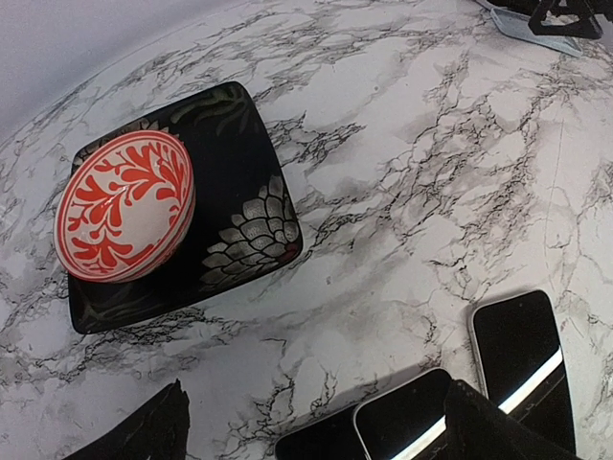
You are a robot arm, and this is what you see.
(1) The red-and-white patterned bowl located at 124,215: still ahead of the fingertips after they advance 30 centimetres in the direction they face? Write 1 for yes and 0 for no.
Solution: 0
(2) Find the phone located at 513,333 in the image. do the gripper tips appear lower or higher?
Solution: lower
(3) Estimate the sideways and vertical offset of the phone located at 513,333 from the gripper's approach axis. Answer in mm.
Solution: 138 millimetres right, then 52 millimetres down
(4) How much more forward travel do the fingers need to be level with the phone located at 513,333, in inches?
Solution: approx. 3.2 inches
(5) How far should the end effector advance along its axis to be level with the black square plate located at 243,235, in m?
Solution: approx. 0.146 metres
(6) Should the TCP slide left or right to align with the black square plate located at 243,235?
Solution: left
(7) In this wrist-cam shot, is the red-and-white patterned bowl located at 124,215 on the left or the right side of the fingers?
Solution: left
